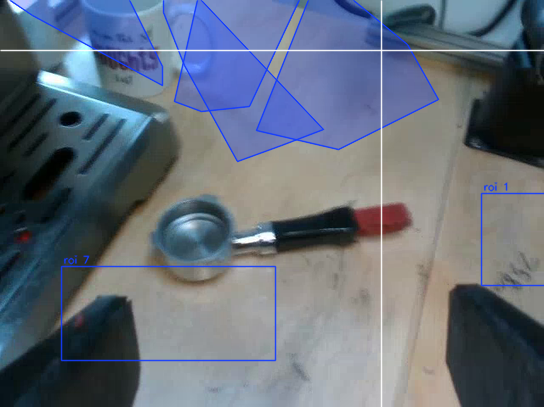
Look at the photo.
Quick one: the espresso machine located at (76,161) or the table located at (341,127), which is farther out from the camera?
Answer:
I'd go with the table.
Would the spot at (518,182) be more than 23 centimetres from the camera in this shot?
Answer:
yes
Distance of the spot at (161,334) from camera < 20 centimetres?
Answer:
no
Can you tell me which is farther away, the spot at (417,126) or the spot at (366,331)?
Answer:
That would be the spot at (417,126).
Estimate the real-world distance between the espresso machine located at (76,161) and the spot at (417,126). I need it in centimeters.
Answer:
Just about 33.5 centimetres.
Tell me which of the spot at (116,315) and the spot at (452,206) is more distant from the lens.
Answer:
It's the spot at (452,206).
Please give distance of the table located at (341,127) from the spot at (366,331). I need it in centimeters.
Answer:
Best guess: 22.5 centimetres.
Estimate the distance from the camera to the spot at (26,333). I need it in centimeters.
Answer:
32.4 centimetres, roughly.
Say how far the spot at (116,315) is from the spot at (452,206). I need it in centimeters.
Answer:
approx 41.4 centimetres
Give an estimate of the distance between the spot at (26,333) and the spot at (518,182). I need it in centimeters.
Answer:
Just about 43.8 centimetres.
